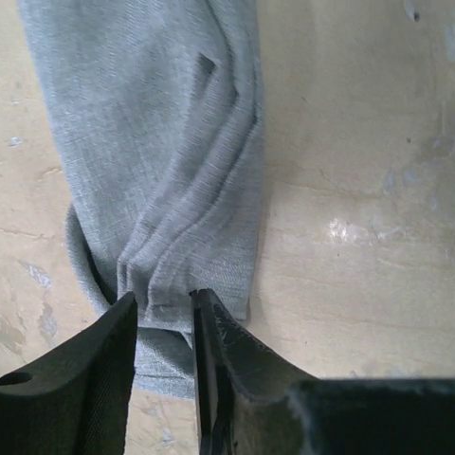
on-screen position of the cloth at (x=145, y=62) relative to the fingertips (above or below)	above
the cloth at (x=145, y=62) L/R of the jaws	left
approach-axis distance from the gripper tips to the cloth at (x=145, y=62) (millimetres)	95
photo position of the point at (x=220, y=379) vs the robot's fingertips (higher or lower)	lower
